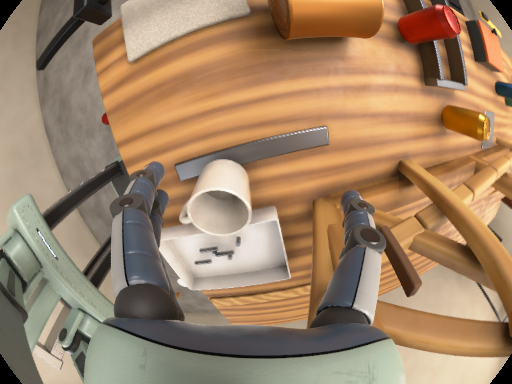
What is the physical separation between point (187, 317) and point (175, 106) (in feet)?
9.409

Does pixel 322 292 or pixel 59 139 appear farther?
pixel 59 139

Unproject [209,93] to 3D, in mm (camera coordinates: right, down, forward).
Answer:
(-73, -154, 250)

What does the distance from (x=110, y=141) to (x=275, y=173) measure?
4.716 feet

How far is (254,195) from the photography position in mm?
333

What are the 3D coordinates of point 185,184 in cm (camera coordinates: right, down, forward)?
(-13.1, -1.4, 32.1)

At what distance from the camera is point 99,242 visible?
5.140ft

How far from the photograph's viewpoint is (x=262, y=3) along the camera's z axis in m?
0.178

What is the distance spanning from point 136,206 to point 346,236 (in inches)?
4.14

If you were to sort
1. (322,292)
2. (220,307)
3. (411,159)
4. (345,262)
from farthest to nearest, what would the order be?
(220,307) > (411,159) > (322,292) > (345,262)

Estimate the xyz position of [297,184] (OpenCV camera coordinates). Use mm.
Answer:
(75, -14, 324)

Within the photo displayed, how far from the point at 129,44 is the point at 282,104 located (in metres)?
0.294

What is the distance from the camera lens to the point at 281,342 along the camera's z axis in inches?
1.06

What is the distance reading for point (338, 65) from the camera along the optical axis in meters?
0.227

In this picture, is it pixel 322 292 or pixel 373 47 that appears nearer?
pixel 322 292

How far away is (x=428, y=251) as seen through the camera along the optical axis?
0.504 feet

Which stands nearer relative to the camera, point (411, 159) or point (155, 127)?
point (155, 127)

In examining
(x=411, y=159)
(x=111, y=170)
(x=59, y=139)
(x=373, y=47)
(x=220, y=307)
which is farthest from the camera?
(x=59, y=139)

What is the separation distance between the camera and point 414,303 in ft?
4.442

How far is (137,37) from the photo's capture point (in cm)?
18.1

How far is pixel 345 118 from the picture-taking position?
268 mm

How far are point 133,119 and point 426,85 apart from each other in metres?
0.590

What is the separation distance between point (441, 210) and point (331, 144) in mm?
217
